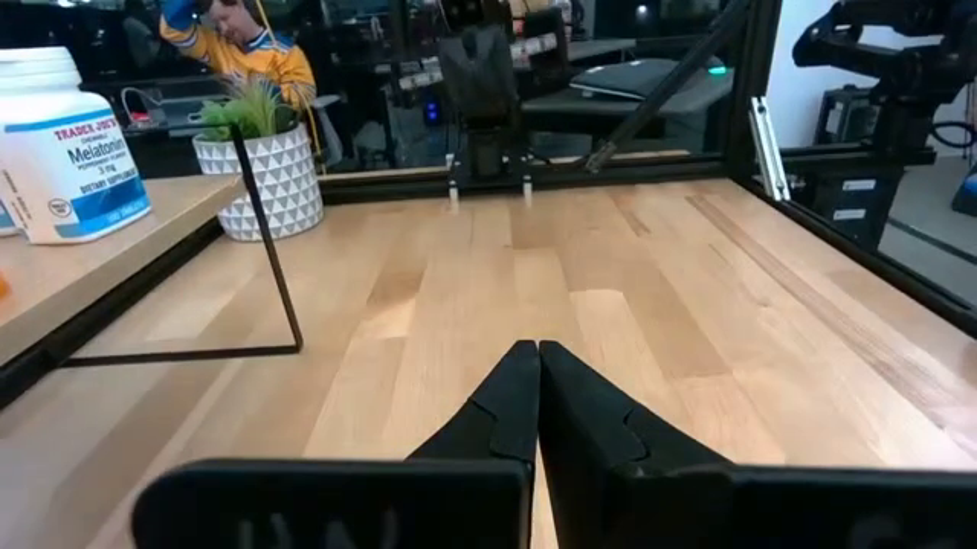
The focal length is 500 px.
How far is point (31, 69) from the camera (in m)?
0.214
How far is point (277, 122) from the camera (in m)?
0.598
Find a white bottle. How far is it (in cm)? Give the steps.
Pixel: (69, 145)
Endpoints: (74, 63), (74, 241)
Span in the image = 241 − 63 = 178 px
Physical span ≈ 8.5 cm
Distance = focal length × physical span ÷ span in the image = 500 × 8.5 ÷ 178 = 23.9 cm
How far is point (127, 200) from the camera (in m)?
0.251
